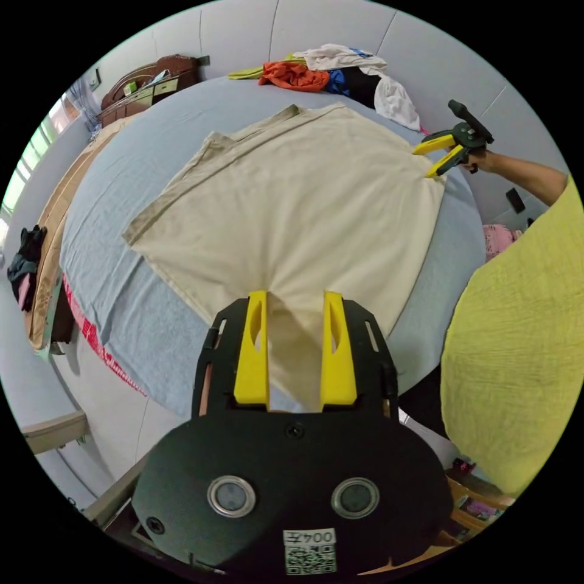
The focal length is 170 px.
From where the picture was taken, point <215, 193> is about 0.191m away.
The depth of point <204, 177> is 0.191m.
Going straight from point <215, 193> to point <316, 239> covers 0.151m.
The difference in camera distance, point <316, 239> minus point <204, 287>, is 0.029m.
